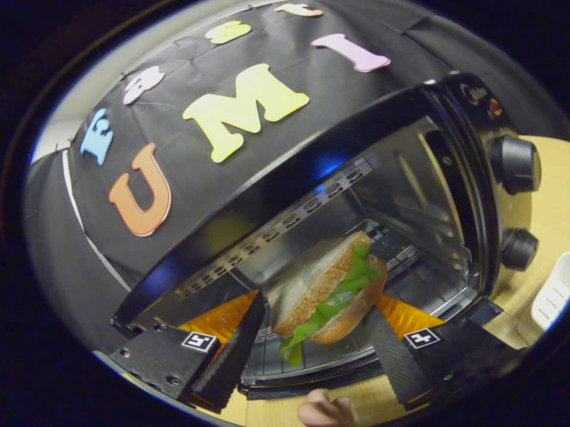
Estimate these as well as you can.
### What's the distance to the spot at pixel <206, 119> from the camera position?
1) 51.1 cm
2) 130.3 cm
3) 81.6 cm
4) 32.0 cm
1)

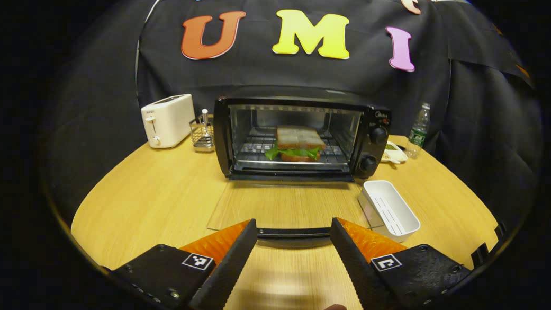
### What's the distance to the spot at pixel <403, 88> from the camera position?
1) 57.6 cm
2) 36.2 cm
1)

